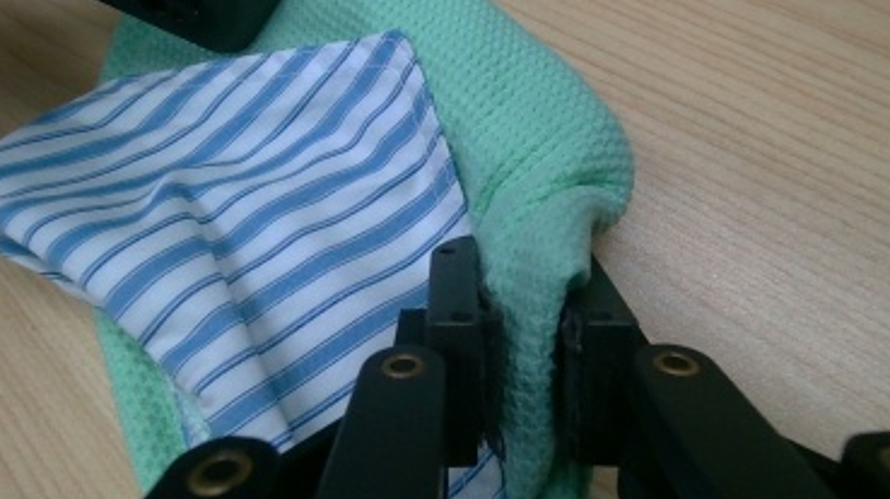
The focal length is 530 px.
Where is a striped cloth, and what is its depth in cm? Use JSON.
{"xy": [230, 196], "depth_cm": 10.9}
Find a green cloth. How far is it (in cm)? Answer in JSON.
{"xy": [531, 131], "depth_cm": 9.1}
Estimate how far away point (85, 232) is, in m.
0.10
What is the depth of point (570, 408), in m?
0.07
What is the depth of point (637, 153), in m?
0.12
